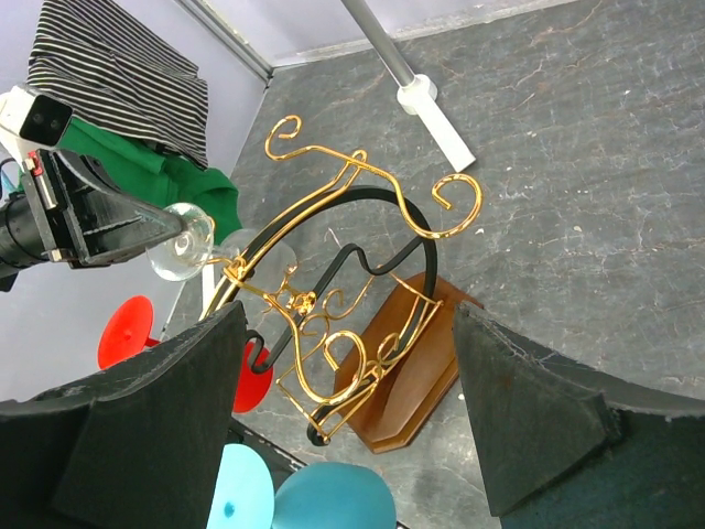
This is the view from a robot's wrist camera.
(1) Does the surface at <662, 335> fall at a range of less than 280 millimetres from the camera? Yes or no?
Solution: no
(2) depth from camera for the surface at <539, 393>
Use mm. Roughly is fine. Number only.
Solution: 83
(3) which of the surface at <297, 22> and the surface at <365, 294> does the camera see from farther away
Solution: surface at <297, 22>
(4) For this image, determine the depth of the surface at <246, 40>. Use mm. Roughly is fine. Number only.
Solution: 956
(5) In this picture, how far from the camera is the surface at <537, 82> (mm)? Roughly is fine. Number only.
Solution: 568
